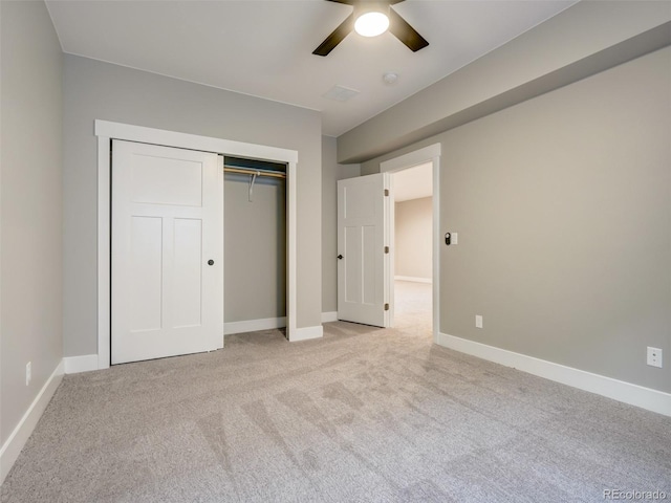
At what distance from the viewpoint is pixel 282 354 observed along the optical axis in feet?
10.6

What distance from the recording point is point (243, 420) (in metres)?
1.98

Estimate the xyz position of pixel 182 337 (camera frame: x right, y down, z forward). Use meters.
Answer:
(-1.51, 0.86, 3.23)

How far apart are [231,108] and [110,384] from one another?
2753 mm

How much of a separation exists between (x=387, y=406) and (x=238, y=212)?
2925mm

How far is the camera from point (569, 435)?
183cm

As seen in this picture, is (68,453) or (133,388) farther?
(133,388)

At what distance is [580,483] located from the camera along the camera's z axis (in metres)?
1.45

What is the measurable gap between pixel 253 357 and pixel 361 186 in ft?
8.77

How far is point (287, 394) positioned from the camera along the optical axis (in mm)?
2338

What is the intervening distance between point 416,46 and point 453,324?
8.57 ft

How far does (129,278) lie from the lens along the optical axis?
2.98 m

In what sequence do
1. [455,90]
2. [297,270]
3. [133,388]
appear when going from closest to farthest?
[133,388] < [455,90] < [297,270]

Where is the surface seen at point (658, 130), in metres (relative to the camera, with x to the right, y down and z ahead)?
(2.06, -0.77, 2.08)

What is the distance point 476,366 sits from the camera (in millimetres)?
2930

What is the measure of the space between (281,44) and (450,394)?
3.00m

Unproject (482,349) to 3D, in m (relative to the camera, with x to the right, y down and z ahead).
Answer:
(1.43, 0.95, 3.16)

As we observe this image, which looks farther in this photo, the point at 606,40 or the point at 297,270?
the point at 297,270

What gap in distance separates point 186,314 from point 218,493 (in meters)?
2.15

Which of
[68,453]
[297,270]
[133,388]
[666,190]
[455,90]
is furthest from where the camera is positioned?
[297,270]

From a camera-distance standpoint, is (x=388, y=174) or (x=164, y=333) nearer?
(x=164, y=333)

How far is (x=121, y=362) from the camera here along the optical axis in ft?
9.65

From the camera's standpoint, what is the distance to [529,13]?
2.30 metres
